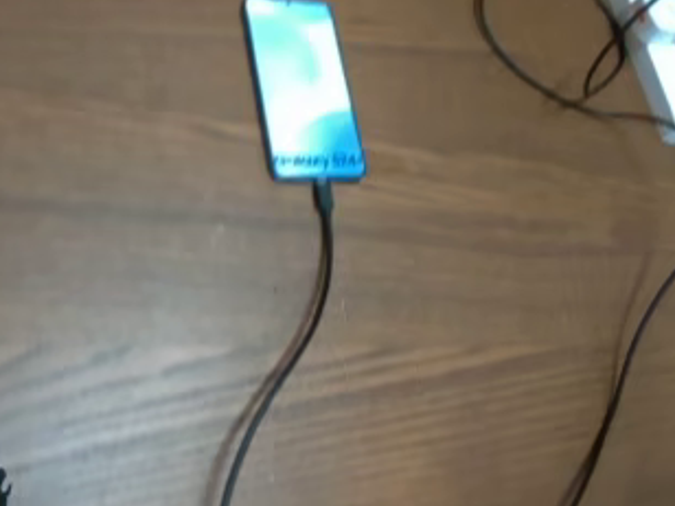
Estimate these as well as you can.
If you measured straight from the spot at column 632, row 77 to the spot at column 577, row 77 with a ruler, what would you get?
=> approx. 0.08 m
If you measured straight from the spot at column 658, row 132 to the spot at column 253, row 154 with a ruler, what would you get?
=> approx. 0.44 m
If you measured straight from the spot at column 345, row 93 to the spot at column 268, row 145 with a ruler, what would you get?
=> approx. 0.08 m
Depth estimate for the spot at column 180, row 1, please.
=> approx. 0.53 m
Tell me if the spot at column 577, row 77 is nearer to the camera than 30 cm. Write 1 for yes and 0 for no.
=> 0
